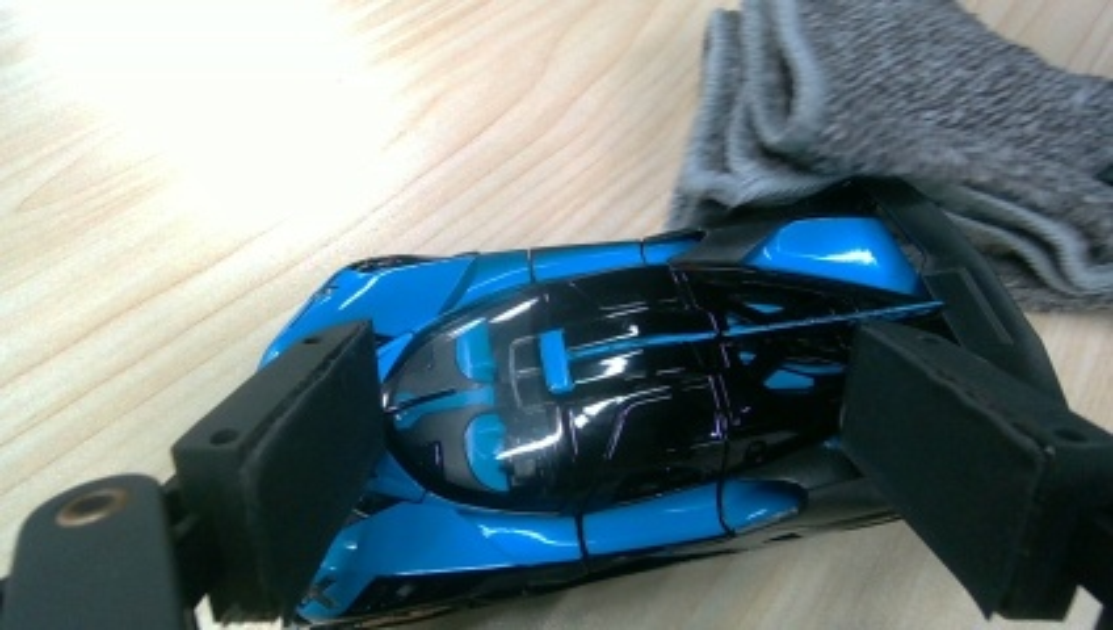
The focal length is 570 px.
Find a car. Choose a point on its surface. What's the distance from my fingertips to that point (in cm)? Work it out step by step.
Where the fingertips would meet: pixel (605, 353), depth ≈ 11.4 cm
Car: pixel (612, 374), depth ≈ 9.4 cm
Ahead = object depth − fingertip depth = 9.4 − 11.4 = -2.0 cm
Right of the fingertips ≈ 0.0 cm
Down from the fingertips ≈ 0.2 cm
Straight-line distance = √(ahead² + right² + down²) = √((-2.0)² + 0.0² + 0.2²) = 2.0 cm
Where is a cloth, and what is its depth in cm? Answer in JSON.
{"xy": [859, 85], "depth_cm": 12.2}
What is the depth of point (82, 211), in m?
0.149
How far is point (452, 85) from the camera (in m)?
0.181
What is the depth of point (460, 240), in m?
0.150
